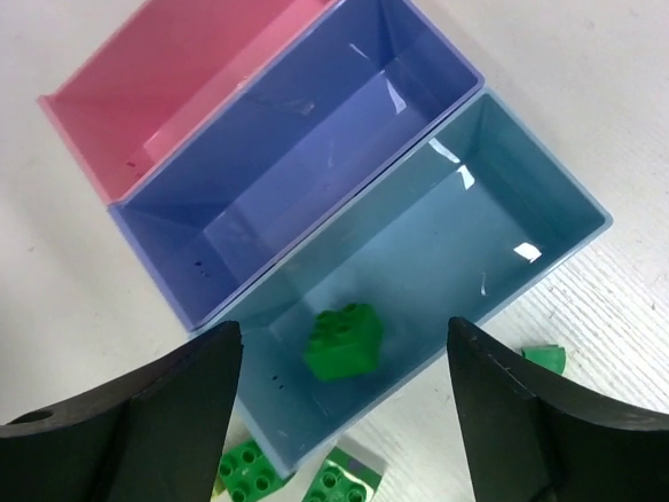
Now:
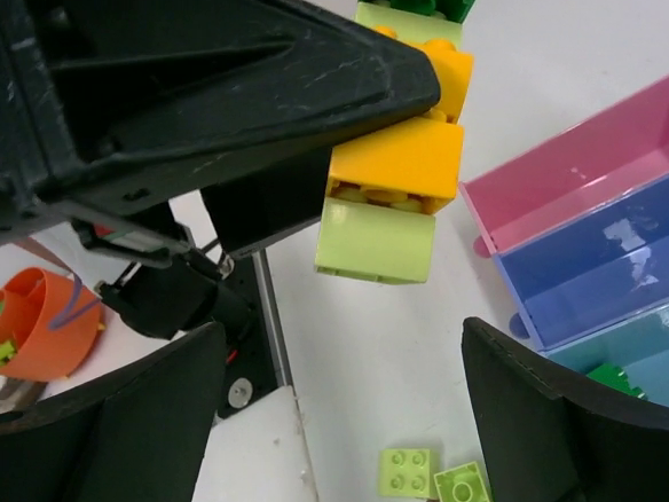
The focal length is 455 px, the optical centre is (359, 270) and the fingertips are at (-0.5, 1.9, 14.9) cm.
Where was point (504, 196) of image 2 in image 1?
[120, 100]
